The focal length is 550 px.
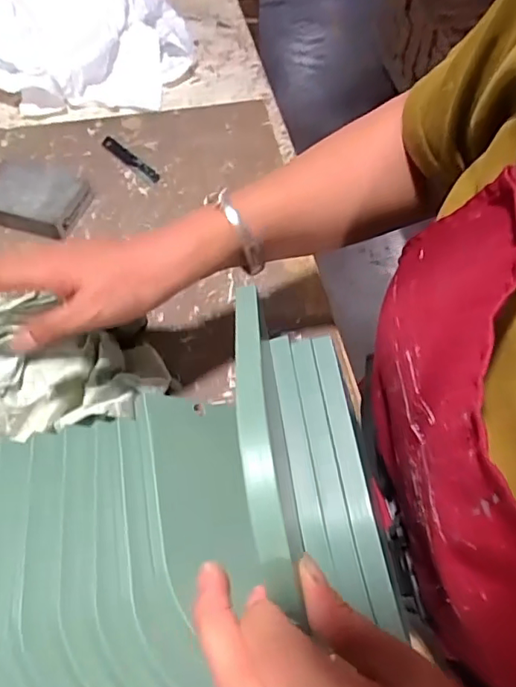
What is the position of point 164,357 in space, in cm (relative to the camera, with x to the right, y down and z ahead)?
(-8.3, 1.6, 49.4)

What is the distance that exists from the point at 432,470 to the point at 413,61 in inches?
83.08

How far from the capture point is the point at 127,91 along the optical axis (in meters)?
0.757

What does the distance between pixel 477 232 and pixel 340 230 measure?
0.550 feet

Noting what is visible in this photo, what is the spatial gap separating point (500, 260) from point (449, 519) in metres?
0.109

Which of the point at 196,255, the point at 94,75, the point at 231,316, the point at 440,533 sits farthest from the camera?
the point at 94,75

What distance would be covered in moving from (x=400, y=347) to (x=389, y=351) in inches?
0.56

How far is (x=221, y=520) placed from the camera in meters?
0.337

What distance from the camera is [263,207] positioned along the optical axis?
39.0 cm

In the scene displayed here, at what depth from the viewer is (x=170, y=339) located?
504mm

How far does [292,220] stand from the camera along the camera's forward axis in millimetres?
390

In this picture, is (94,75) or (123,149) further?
(94,75)

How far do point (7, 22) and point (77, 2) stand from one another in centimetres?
9.3

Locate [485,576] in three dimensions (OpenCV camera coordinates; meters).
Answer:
(0.090, 0.093, 0.204)

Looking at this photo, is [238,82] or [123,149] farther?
[238,82]

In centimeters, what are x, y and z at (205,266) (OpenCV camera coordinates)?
(-3.5, -5.1, 38.4)

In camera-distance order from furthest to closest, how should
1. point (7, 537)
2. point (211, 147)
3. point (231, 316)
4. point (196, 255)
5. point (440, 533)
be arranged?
1. point (211, 147)
2. point (231, 316)
3. point (196, 255)
4. point (7, 537)
5. point (440, 533)

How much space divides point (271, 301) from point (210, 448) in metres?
0.212

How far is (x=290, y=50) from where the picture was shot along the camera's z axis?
2.365 metres

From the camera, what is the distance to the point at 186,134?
677mm

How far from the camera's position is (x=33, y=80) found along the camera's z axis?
0.712 m

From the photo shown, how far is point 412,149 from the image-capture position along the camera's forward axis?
1.194 feet
